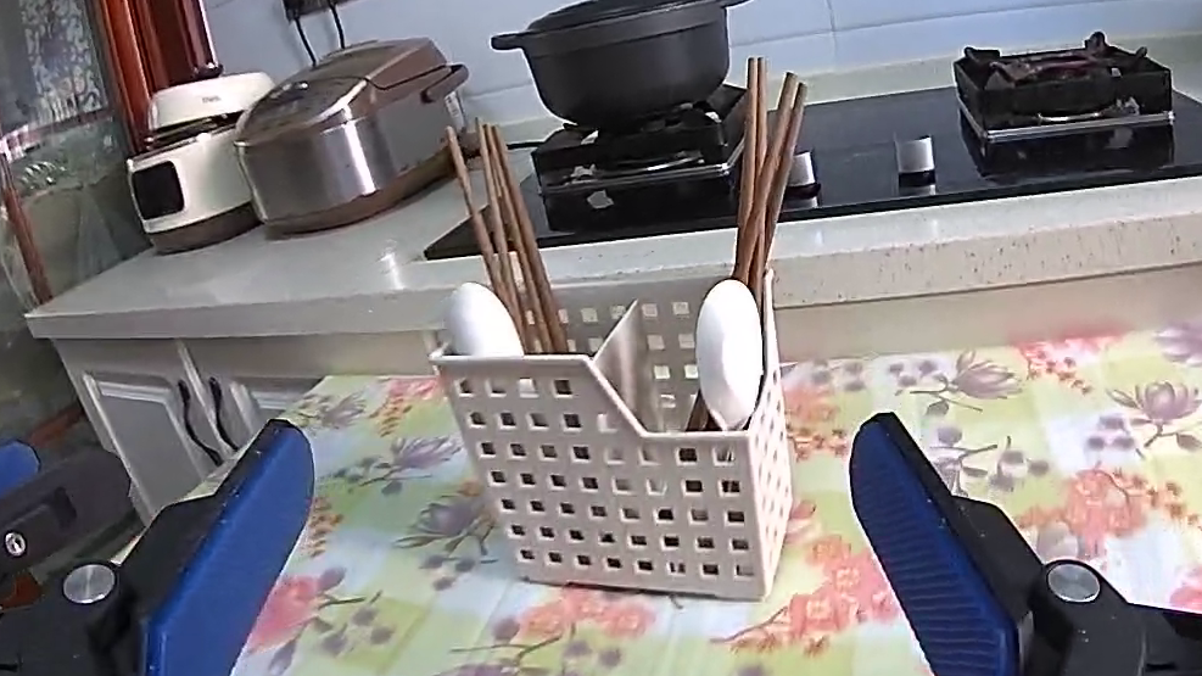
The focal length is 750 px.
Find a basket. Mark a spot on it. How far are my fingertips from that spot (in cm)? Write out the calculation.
Where the fingertips would meet: at (590, 438), depth ~ 12.9 cm
Basket: at (588, 467), depth ~ 33.3 cm
Ahead = object depth - fingertip depth = 33.3 - 12.9 = 20.4 cm
Right of the fingertips ~ 0.1 cm
Down from the fingertips ~ 7.1 cm
Straight-line distance = sqrt(ahead**2 + right**2 + down**2) = sqrt(20.4**2 + 0.1**2 + 7.1**2) = 21.6 cm
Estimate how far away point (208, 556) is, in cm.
8.3
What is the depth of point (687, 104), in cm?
76.5
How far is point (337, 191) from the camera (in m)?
0.913
